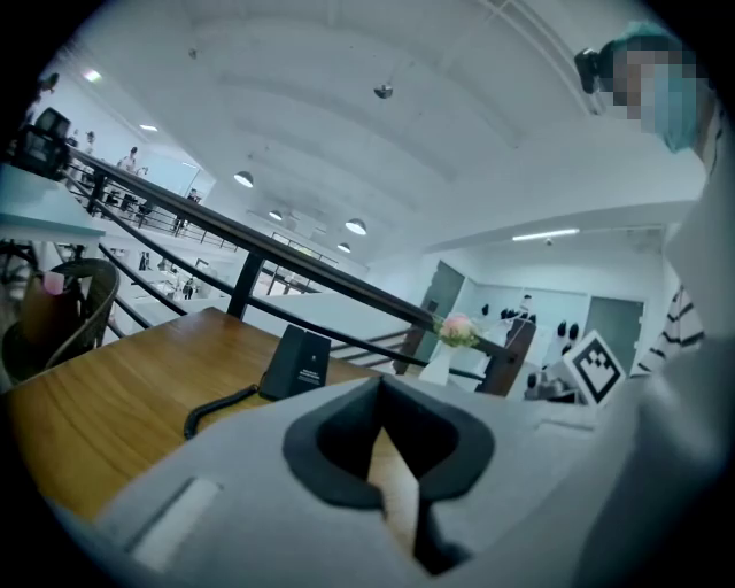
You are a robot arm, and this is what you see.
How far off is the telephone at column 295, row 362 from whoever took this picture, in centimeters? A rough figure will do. 34 cm
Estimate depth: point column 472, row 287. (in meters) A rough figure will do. 4.22 m
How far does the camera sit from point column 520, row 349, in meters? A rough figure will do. 1.08 m
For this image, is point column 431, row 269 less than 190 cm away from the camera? no
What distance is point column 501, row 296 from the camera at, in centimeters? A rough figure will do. 354 cm
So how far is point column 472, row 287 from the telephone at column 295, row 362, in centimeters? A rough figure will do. 479 cm
